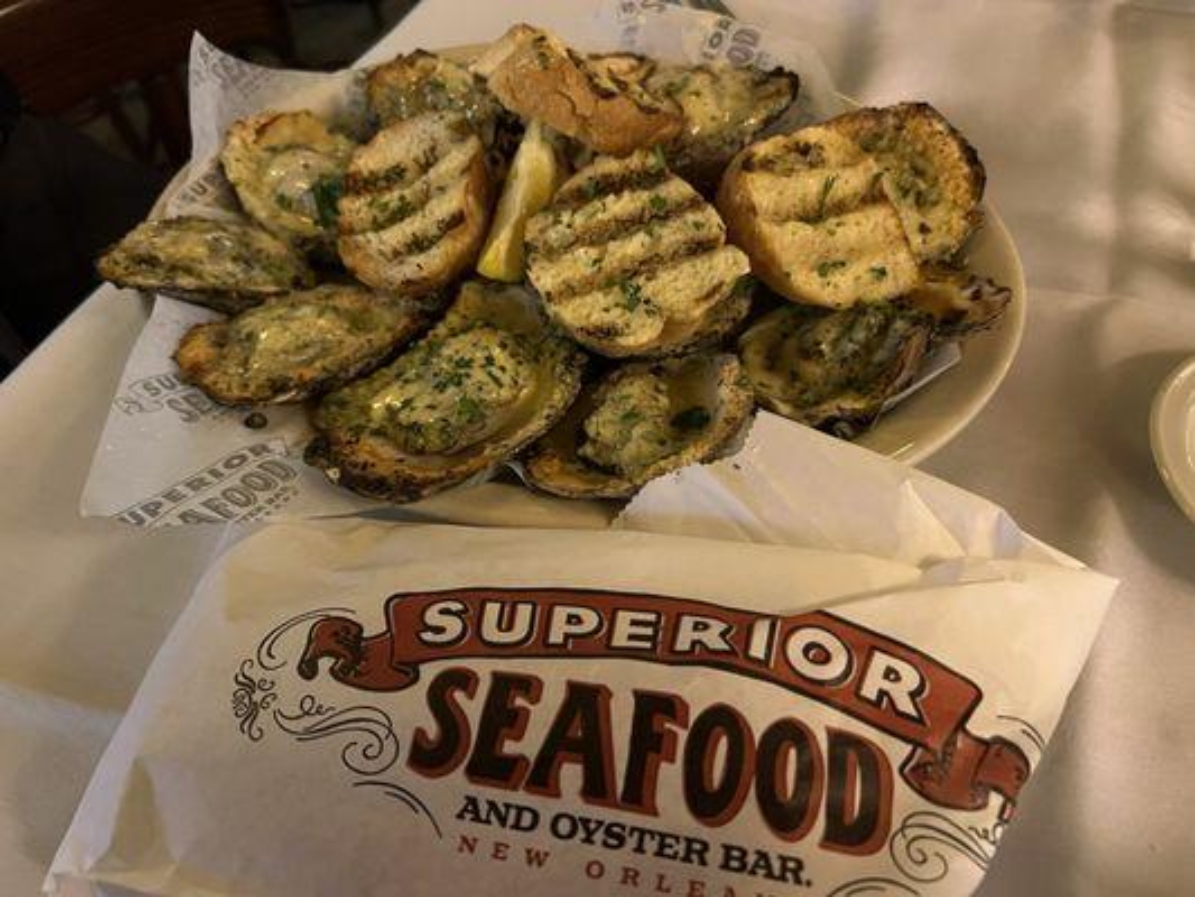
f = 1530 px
(1) How wide must the gripper open to fit around the toasted baguette slice at (635, 261) (cm)? Leave out the unit.
Solution: 6.7
(2) Find the distance between the chargrilled oyster at (449, 400) and the camera. Use cm. Leave out the unit.
Solution: 54.6
(3) how long is the chargrilled oyster at (449, 400) actually, not in the image
Use cm. Leave out the unit.
Solution: 9.6
